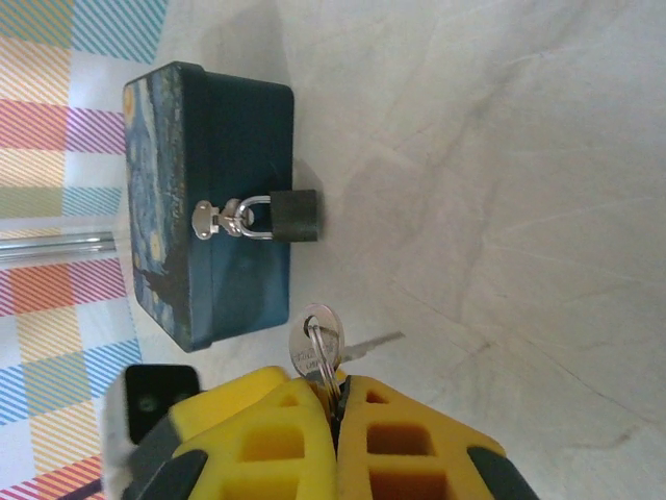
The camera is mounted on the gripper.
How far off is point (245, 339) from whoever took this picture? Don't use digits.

thirty-six centimetres

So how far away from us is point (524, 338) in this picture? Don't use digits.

sixteen centimetres

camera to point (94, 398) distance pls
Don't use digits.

sixty-nine centimetres

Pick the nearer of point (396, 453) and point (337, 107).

point (396, 453)

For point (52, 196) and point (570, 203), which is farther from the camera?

point (52, 196)

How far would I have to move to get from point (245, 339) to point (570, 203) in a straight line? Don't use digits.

twenty-nine centimetres

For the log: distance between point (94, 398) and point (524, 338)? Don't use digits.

seventy-four centimetres

